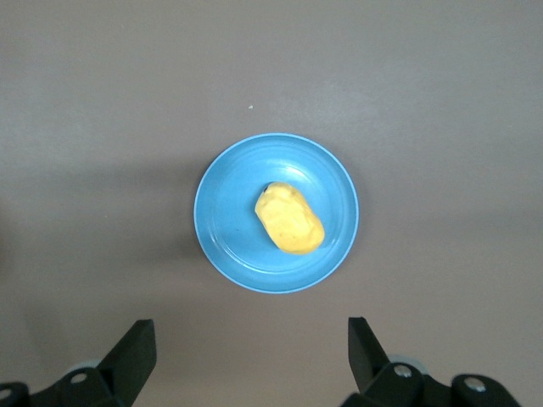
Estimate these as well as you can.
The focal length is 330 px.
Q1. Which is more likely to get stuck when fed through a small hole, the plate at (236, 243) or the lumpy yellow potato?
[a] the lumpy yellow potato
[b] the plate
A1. [b] the plate

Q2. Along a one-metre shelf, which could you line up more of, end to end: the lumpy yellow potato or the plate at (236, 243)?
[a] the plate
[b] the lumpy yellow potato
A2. [b] the lumpy yellow potato

